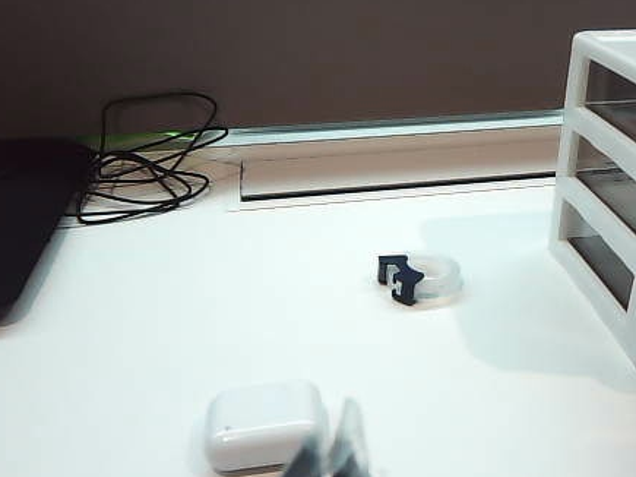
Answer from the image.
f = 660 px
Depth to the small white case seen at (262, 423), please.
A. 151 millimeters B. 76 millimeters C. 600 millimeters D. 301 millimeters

D

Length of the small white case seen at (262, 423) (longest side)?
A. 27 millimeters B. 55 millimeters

B

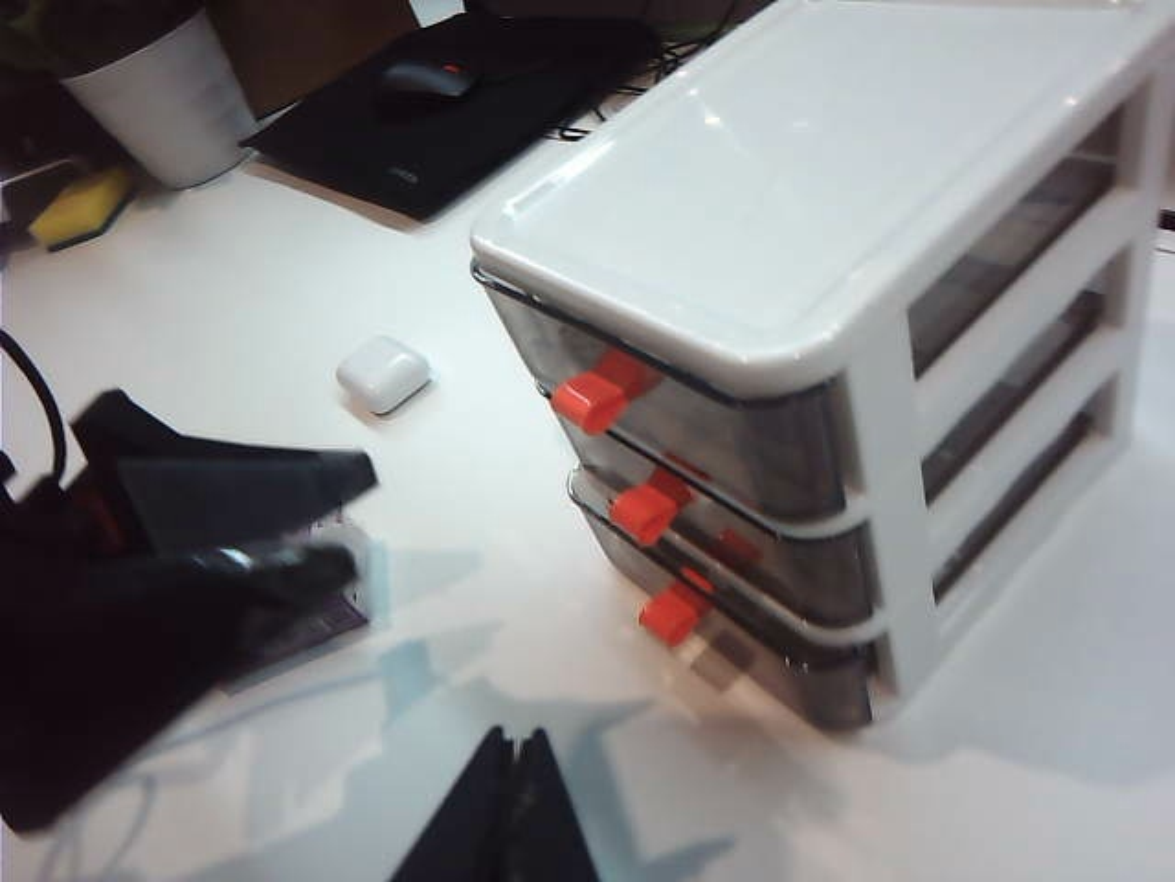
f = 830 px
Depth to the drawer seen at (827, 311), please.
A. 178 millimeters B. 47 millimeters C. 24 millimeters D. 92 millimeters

A

